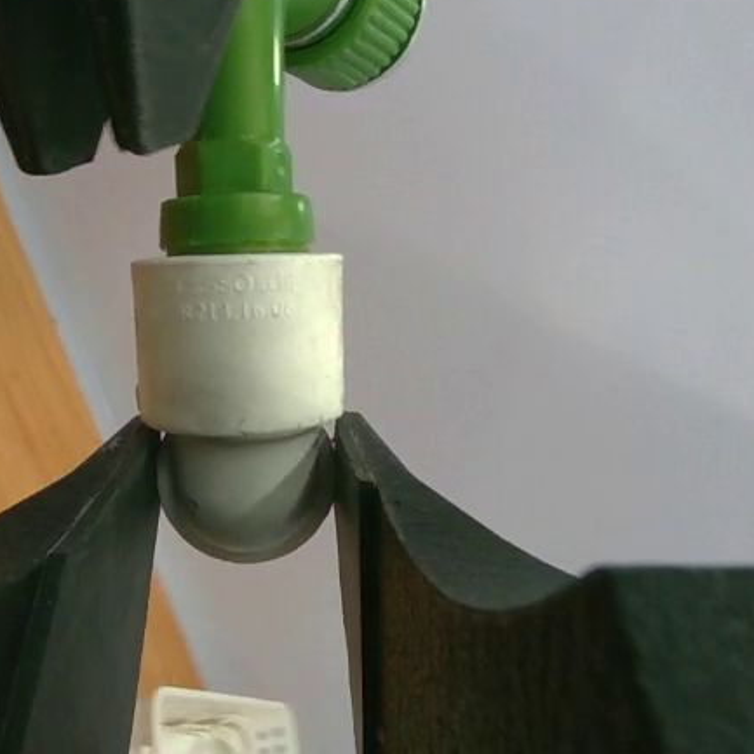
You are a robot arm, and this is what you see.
To slide the white fitting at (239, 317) toward the centre of the photo, which side of it should you push on, right or left? left
In which direction, left or right, would the white fitting travel across the frame if it were taken away from the middle? left
